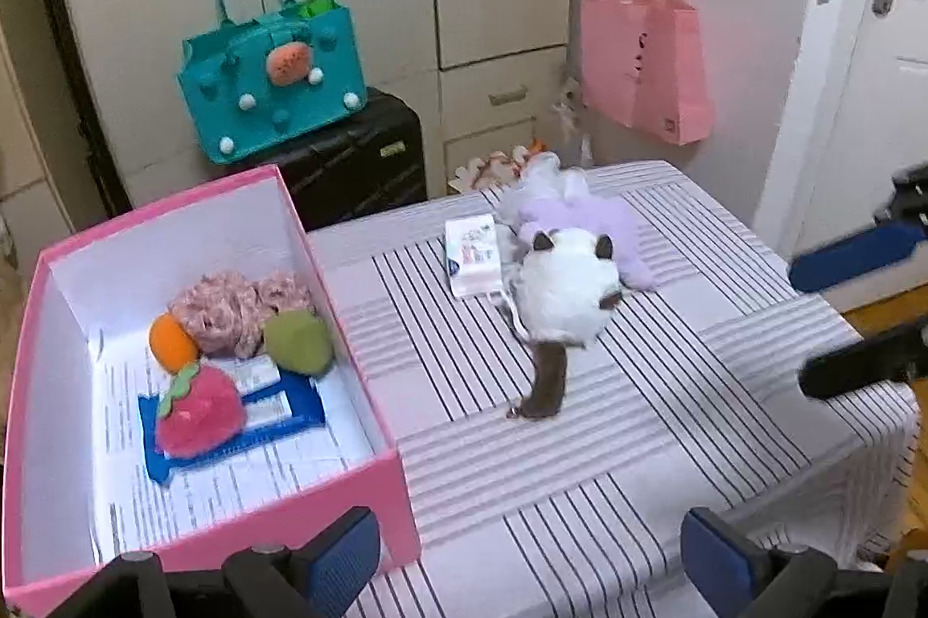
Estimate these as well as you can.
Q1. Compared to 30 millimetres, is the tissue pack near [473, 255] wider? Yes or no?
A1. yes

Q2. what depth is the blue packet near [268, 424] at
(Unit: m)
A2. 0.360 metres

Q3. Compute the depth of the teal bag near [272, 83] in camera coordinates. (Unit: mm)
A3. 819 millimetres

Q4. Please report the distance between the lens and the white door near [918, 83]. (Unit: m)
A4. 0.907 metres

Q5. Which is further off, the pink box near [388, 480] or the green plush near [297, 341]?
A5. the green plush

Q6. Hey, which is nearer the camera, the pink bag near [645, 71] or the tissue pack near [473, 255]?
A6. the tissue pack

